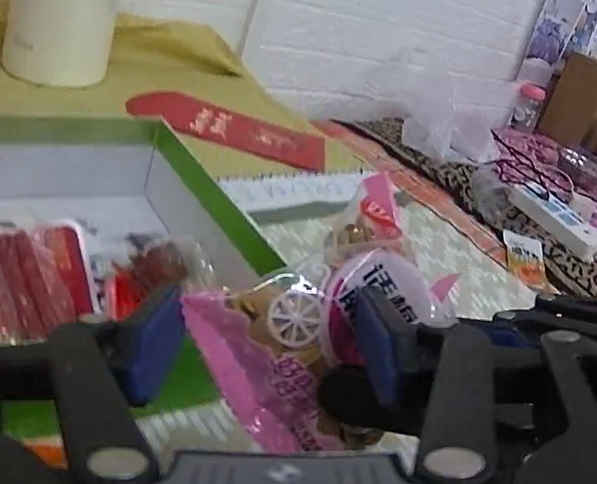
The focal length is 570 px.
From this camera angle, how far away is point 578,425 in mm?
68

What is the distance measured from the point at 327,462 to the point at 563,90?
5.379 feet

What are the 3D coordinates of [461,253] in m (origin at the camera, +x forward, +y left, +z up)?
(0.544, -0.158, -0.013)

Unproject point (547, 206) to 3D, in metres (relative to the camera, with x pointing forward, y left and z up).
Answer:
(0.910, -0.423, 0.051)

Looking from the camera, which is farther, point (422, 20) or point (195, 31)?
point (422, 20)

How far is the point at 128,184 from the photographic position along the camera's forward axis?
436 mm

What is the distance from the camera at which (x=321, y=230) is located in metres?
0.501

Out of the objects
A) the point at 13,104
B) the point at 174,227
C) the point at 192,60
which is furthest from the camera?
the point at 192,60

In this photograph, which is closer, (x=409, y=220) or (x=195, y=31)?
(x=409, y=220)

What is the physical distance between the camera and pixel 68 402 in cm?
7.5

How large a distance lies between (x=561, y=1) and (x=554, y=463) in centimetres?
159.9

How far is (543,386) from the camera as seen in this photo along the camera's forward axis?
91mm

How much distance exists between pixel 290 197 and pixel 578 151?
104.4cm

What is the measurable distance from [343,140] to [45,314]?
0.731m

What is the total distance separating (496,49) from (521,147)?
249 mm

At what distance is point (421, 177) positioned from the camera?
35.67 inches

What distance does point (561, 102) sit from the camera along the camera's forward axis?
1.461 m

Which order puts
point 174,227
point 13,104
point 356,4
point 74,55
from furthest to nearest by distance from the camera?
point 356,4
point 74,55
point 13,104
point 174,227

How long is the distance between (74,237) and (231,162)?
0.272 meters

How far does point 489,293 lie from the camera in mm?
499

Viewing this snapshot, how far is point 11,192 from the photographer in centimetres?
38.1

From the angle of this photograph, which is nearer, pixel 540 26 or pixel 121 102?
pixel 121 102

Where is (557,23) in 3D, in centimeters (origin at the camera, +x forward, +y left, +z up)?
(138.2, -72.3, 58.1)
